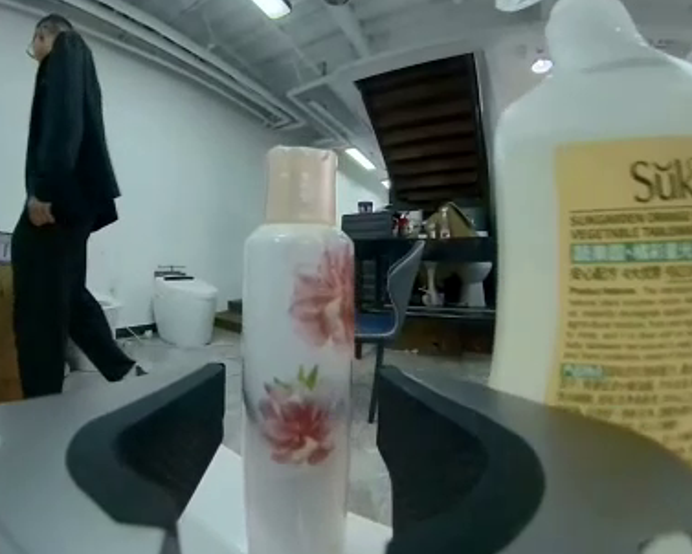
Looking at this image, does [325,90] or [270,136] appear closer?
[325,90]

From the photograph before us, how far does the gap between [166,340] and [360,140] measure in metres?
4.212

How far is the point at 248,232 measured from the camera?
10.432 ft

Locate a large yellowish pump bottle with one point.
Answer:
[648, 288]

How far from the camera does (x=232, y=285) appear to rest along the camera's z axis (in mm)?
3002

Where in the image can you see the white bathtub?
(213, 514)

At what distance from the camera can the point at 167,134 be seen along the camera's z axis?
2.046m

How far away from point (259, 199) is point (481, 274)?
2647mm

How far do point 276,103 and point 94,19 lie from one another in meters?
2.086

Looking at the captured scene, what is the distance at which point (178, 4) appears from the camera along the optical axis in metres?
1.410

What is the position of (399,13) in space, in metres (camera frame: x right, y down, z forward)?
(0.583, -2.333, 1.851)

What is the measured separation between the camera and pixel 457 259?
172.1cm

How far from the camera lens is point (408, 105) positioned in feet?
9.922

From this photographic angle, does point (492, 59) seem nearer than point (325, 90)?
Yes

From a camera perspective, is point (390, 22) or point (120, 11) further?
point (390, 22)

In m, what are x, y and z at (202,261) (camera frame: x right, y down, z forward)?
(-1.462, -0.133, 2.598)

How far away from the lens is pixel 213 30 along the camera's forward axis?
5.991 ft

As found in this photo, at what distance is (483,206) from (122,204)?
366.9 cm

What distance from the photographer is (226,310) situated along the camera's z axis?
2.837 m
